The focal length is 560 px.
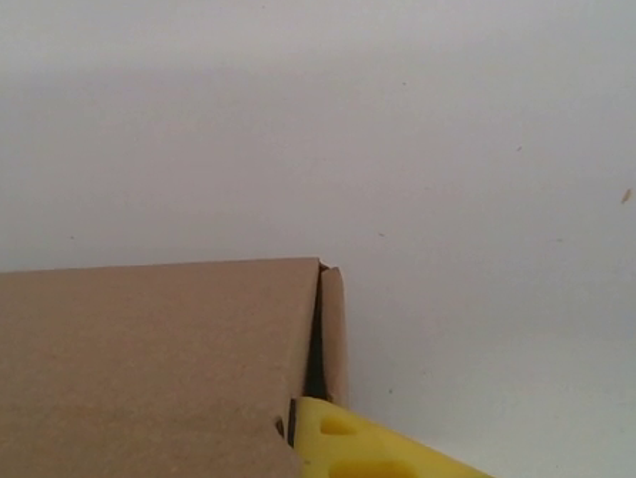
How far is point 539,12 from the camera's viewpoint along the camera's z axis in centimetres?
21.0

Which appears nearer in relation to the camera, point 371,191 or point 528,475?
point 528,475

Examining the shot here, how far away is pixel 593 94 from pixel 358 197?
0.092 m

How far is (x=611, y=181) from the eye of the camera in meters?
0.192

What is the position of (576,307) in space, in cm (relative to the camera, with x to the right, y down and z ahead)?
(8.2, 2.2, 18.2)

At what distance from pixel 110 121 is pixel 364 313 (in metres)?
0.120

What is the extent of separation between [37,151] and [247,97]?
0.274 ft

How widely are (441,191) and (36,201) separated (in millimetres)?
148

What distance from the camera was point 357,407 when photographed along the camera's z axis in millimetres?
178

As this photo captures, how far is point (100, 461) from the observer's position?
6.5 cm

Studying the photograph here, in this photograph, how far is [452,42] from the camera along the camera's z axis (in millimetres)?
209

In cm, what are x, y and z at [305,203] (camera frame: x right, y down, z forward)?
(-0.4, -1.3, 19.6)

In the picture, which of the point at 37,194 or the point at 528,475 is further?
the point at 37,194

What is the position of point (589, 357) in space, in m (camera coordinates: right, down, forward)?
(0.084, 0.037, 0.178)

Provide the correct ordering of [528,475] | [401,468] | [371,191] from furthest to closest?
[371,191] > [528,475] > [401,468]

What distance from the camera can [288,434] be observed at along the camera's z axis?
0.255 feet

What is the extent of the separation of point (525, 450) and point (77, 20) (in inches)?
8.98

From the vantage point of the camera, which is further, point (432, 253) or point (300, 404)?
point (432, 253)

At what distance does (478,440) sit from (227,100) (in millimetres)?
145

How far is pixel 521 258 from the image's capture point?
0.614ft

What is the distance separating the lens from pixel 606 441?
6.76 inches

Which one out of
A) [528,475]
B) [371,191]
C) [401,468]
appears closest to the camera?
[401,468]

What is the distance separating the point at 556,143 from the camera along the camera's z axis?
0.197 meters
